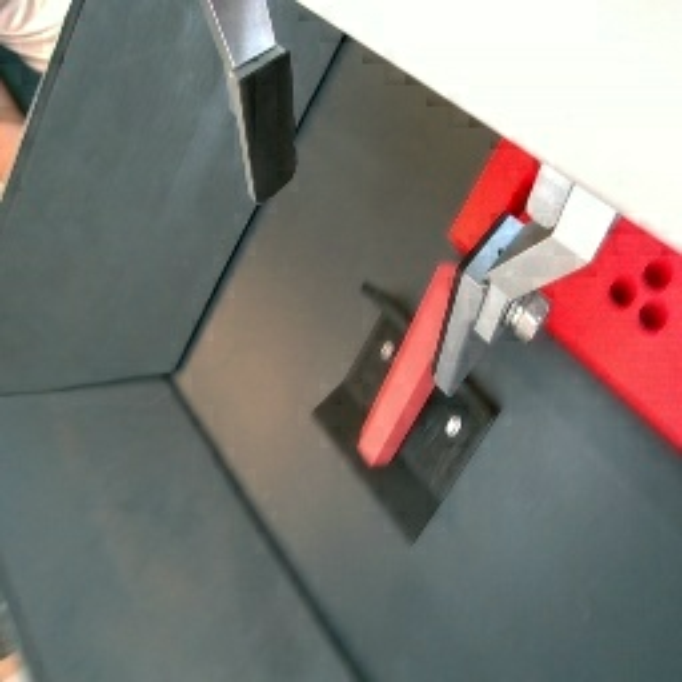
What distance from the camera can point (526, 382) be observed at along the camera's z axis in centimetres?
33.4

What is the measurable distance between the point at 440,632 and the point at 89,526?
1.127 ft

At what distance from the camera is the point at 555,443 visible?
1.062 feet

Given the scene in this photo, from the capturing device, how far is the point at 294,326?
16.85 inches

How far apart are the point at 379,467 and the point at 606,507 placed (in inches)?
6.77

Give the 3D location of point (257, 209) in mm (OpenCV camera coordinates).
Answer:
(-83, -108, 453)

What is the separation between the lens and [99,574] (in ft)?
1.284

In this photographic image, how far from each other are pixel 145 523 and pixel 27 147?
0.981 ft

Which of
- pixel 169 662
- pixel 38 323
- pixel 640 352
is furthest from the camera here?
pixel 38 323

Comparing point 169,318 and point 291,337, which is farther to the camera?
point 169,318

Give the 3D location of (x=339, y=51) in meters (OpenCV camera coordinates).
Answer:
(0.006, -0.219, 0.418)

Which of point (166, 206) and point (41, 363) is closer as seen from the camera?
point (166, 206)

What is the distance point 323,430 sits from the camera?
371 millimetres

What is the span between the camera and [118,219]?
43.0 centimetres

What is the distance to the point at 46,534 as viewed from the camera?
40.2 centimetres

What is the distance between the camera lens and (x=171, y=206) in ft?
1.421

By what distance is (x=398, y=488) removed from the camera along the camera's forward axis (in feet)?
1.152

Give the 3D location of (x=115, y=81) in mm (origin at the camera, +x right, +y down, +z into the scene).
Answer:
(-206, -185, 391)

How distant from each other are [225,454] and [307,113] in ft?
0.949

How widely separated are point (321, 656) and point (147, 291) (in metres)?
0.333

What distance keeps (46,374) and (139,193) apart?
0.198m

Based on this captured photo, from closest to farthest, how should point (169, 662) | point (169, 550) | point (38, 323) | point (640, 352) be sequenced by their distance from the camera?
1. point (640, 352)
2. point (169, 662)
3. point (169, 550)
4. point (38, 323)
